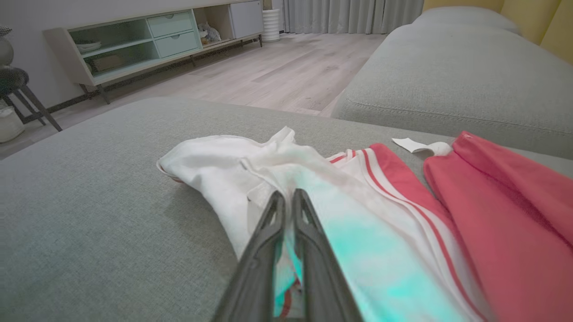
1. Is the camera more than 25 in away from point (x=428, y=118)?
no
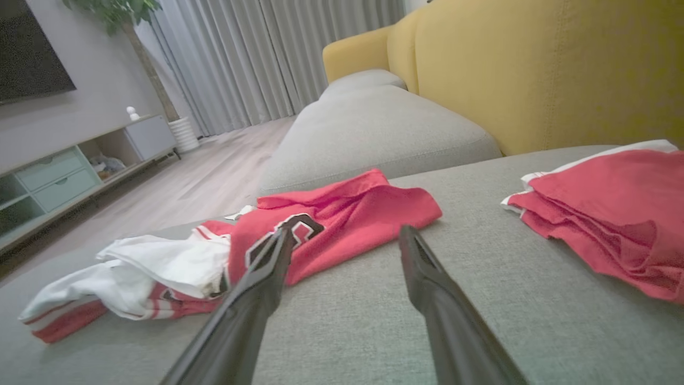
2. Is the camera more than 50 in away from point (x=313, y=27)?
yes
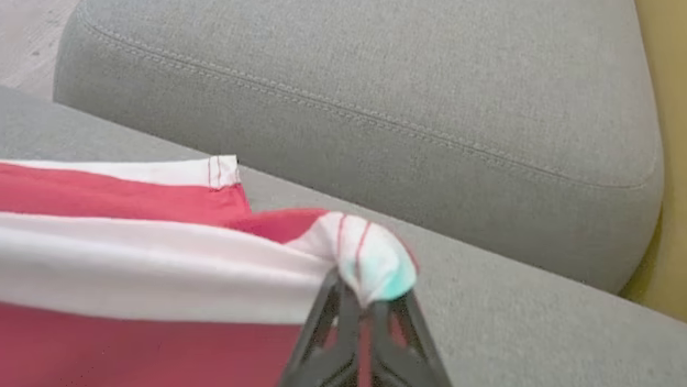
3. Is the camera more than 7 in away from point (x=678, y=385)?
yes
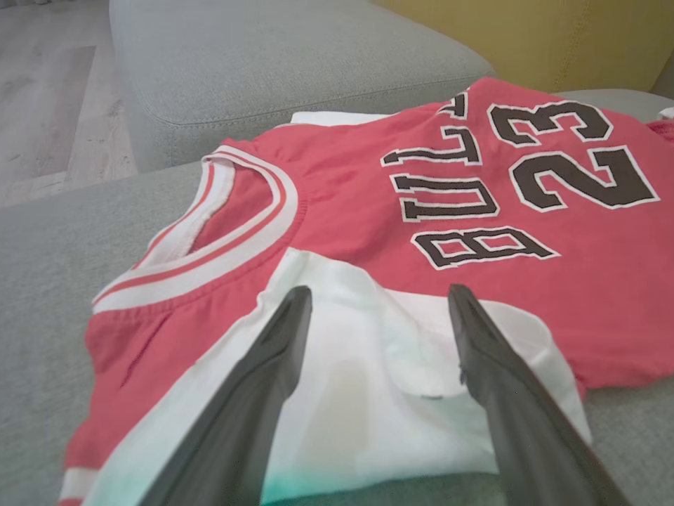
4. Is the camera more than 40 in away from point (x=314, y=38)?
no
